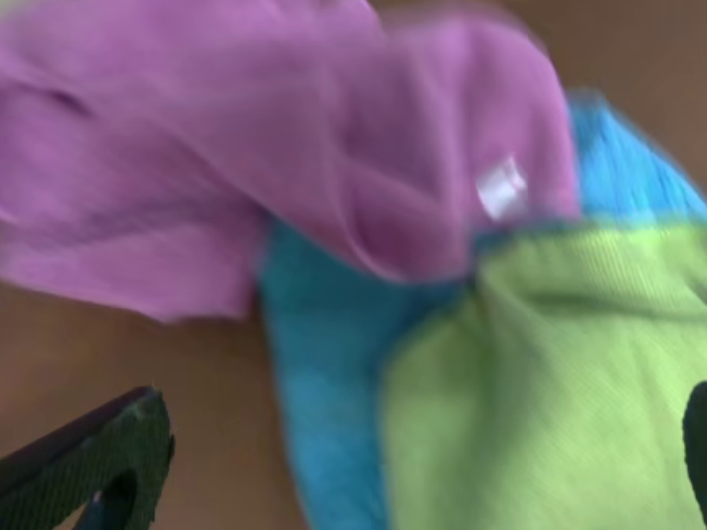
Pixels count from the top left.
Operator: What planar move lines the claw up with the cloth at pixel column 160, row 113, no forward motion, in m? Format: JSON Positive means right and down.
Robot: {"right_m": -0.109, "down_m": -0.026}
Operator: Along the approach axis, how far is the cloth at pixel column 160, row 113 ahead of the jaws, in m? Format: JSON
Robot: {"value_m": 0.149}
